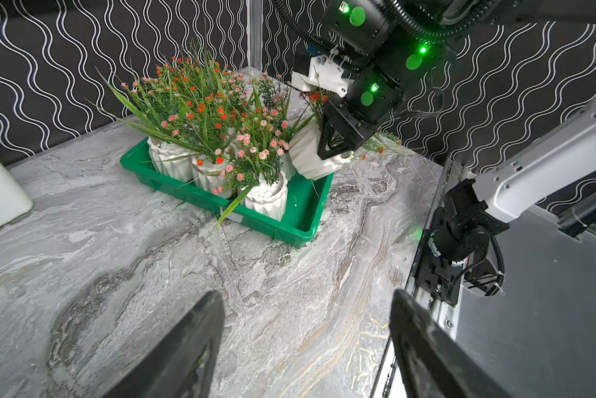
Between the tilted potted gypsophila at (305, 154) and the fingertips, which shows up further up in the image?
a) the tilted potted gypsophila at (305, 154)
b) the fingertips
a) the tilted potted gypsophila at (305, 154)
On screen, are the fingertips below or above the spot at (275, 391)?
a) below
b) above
b) above
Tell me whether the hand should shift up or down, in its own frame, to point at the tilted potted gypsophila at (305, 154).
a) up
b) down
b) down
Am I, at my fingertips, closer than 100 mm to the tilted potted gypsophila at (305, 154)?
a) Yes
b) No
b) No
